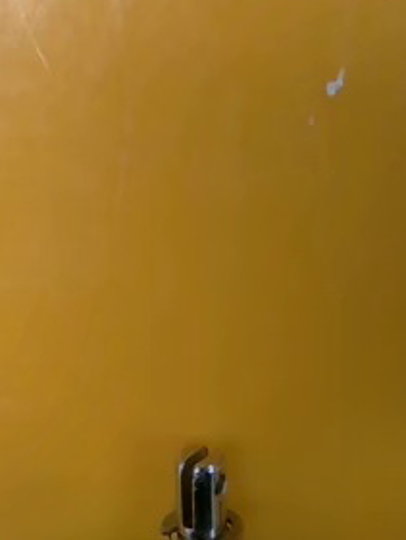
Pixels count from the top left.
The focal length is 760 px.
In this image, the depth of the surface at [389, 423] is roughly 3.5 inches.
The estimated depth of the surface at [368, 24] from the camera is 2.9 inches.
The range from the camera to the surface at [183, 79] is 3.0 inches.
The estimated distance from the surface at [233, 110] to the surface at [262, 383] is 1.2 inches.
From where the picture was taken, the surface at [262, 383] is about 3.4 inches away.
From the look of it, the surface at [329, 285] is 3.3 inches from the camera.
The z-distance from the camera to the surface at [233, 110] is 3.0 inches.
